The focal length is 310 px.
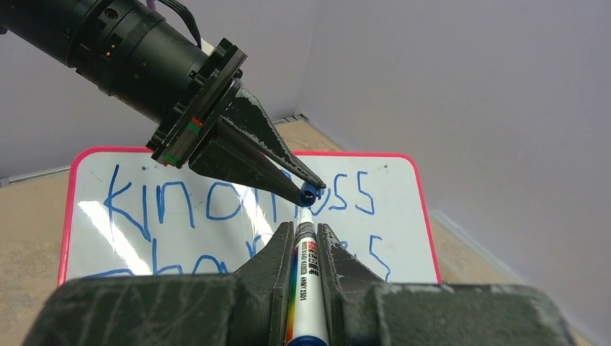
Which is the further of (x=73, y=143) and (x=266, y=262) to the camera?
(x=73, y=143)

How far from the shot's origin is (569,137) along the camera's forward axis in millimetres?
472

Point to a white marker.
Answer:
(306,288)

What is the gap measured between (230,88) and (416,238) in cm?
33.3

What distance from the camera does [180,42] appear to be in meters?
0.179

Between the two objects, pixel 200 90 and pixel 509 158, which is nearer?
pixel 200 90

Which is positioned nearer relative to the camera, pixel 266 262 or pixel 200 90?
pixel 266 262

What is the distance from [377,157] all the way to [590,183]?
1.099 ft

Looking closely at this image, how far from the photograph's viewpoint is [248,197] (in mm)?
356

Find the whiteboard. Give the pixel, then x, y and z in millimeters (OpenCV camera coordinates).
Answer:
(403, 216), at (124, 53, 421)

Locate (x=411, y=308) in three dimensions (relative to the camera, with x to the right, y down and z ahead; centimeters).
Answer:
(1.1, 1.4, 3.3)

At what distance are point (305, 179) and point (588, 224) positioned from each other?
524mm

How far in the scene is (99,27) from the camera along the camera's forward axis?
0.164 meters

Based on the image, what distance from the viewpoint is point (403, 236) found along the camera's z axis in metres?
0.411

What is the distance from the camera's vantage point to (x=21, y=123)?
50.9cm

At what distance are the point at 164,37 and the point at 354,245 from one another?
0.297 meters

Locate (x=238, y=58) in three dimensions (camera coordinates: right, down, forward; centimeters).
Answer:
(-4.0, -6.5, 17.1)

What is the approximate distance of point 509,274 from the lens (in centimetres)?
57.7

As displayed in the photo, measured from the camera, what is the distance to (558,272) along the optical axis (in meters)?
0.533

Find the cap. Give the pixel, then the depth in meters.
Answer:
(310, 192), 0.210 meters
